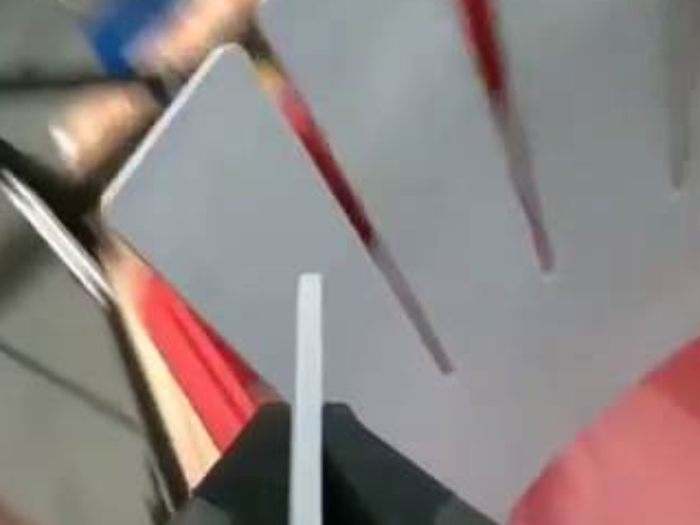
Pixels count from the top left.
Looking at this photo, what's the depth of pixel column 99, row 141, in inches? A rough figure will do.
28 inches
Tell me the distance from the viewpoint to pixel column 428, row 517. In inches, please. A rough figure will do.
3 inches
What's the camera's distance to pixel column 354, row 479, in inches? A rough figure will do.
3 inches
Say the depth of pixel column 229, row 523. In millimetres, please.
65 millimetres
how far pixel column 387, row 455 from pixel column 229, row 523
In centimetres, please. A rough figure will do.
3 centimetres
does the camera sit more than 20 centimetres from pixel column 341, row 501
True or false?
false
